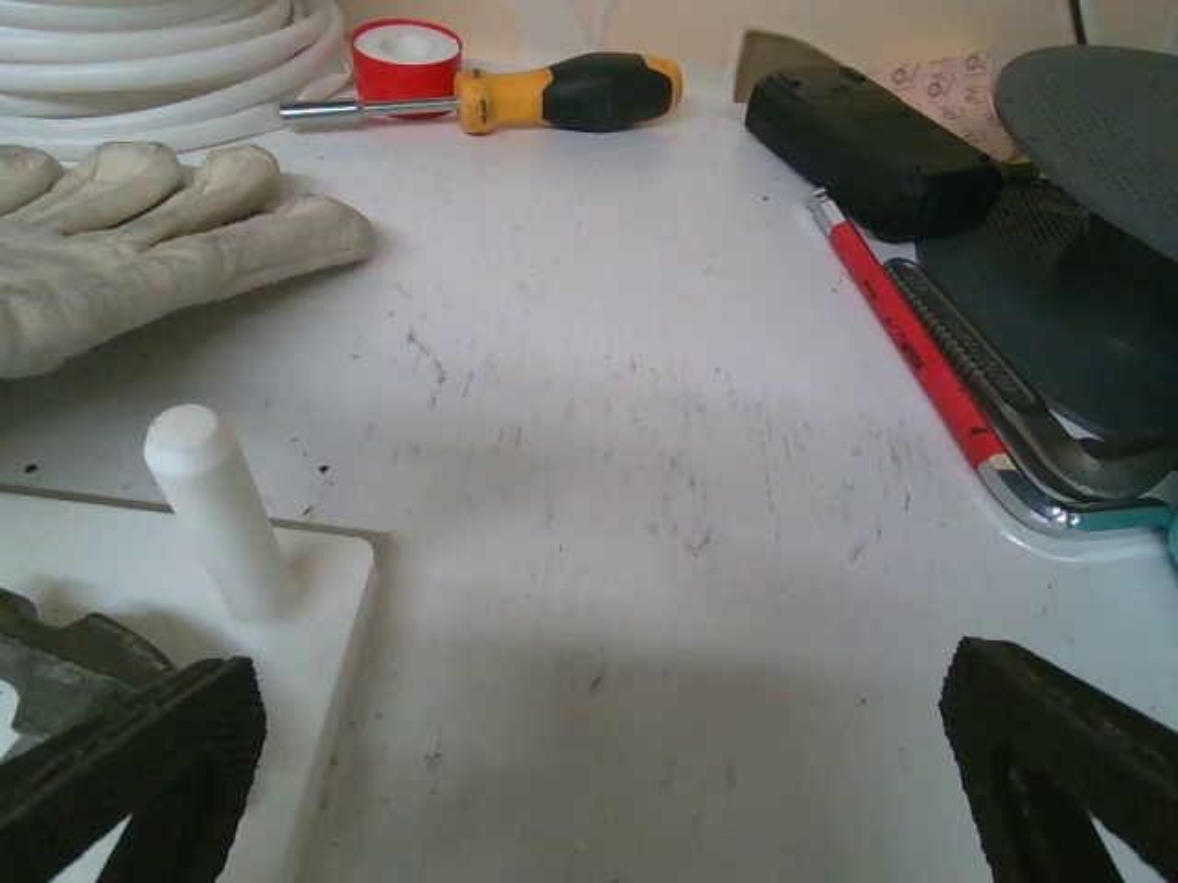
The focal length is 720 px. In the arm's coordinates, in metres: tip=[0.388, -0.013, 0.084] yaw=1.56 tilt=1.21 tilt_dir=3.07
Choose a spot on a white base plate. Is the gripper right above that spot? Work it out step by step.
White base plate: pixel (80, 560)
Going straight down, the gripper lands at: (538, 824)
Gap right in the picture ≈ -0.107 m
Gap up in the picture ≈ 0.045 m
Picture right, in the arm's axes = (cos(yaw), sin(yaw)) = (cos(1.56), sin(1.56)) = (0.011, 1.000)
Picture up, in the arm's axes = (-sin(yaw), cos(yaw)) = (-1.000, 0.011)
Move = gap right × picture right + gap up × picture up = -0.107 × (0.011, 1.000) + 0.045 × (-1.000, 0.011) = (-0.046, -0.107) m
Target = tip + move = (0.388, -0.013) + (-0.046, -0.107) = (0.342, -0.120) m
Distance to move = √((-0.046)² + (-0.107)²) = 0.116 m
Lined up (within 0.02 m)? 0.116 ≥ 0.02, so no
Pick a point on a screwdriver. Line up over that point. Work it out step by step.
Screwdriver: pixel (599, 91)
Going straight down, the gripper lands at: (538, 824)
Gap right in the picture ≈ 0.007 m
Gap up in the picture ≈ 0.292 m
Picture right, in the arm's axes = (cos(yaw), sin(yaw)) = (cos(1.56), sin(1.56)) = (0.011, 1.000)
Picture up, in the arm's axes = (-sin(yaw), cos(yaw)) = (-1.000, 0.011)
Move = gap right × picture right + gap up × picture up = 0.007 × (0.011, 1.000) + 0.292 × (-1.000, 0.011) = (-0.292, 0.010) m
Target = tip + move = (0.388, -0.013) + (-0.292, 0.010) = (0.096, -0.003) m
Distance to move = √((-0.292)² + 0.010²) = 0.292 m
Already lined up (within 0.02 m)? 0.292 ≥ 0.02, so no
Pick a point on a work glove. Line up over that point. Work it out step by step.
Work glove: pixel (107, 249)
Going straight down, the gripper lands at: (538, 824)
Gap right in the picture ≈ -0.127 m
Gap up in the picture ≈ 0.124 m
Picture right, in the arm's axes = (cos(yaw), sin(yaw)) = (cos(1.56), sin(1.56)) = (0.011, 1.000)
Picture up, in the arm's axes = (-sin(yaw), cos(yaw)) = (-1.000, 0.011)
Move = gap right × picture right + gap up × picture up = -0.127 × (0.011, 1.000) + 0.124 × (-1.000, 0.011) = (-0.125, -0.126) m
Target = tip + move = (0.388, -0.013) + (-0.125, -0.126) = (0.263, -0.139) m
Distance to move = √((-0.125)² + (-0.126)²) = 0.177 m
Already lined up (within 0.02 m)? 0.177 ≥ 0.02, so no
